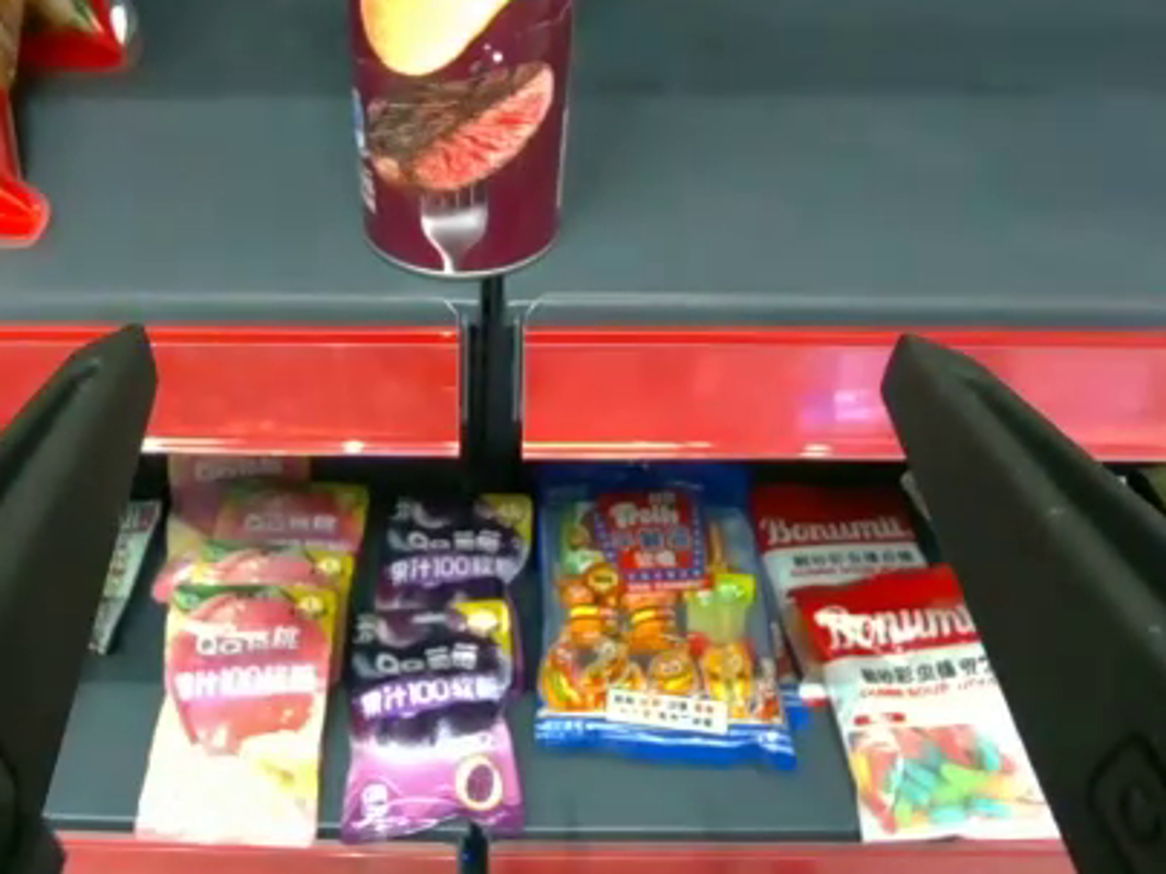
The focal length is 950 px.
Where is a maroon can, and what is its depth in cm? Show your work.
Position in the image: (457, 73)
Edge pixels: (353, 74), (567, 74)
Span in the image = 567 - 353 = 214 px
True span ~ 6.0 cm
Depth = focal length * true span / span in the image = 950 * 6.0 / 214 = 26.6 cm
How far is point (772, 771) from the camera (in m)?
0.605
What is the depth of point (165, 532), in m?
0.742
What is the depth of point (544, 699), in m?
0.615
